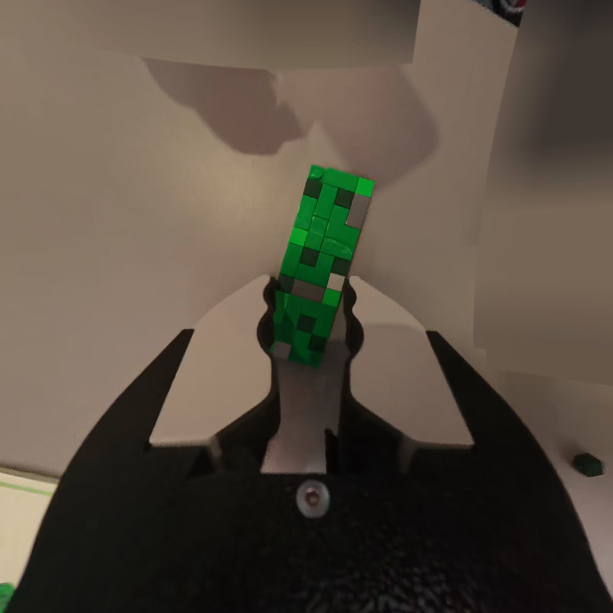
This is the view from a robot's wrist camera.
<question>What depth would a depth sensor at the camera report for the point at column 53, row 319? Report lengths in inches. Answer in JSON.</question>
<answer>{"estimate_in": 5.6}</answer>
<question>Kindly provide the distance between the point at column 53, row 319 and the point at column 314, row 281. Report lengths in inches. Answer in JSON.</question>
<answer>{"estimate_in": 5.1}</answer>
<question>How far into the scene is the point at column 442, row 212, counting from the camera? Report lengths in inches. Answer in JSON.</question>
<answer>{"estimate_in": 5.8}</answer>
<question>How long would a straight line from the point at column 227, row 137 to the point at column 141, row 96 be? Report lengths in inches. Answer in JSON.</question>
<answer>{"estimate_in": 1.7}</answer>
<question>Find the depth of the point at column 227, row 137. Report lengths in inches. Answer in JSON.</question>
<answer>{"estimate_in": 5.5}</answer>
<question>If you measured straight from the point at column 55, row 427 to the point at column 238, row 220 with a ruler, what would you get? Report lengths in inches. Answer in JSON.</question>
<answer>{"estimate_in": 5.5}</answer>
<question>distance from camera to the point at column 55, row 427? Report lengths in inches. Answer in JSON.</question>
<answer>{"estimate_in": 5.8}</answer>
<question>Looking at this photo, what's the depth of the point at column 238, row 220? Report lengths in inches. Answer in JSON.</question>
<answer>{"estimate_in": 5.6}</answer>
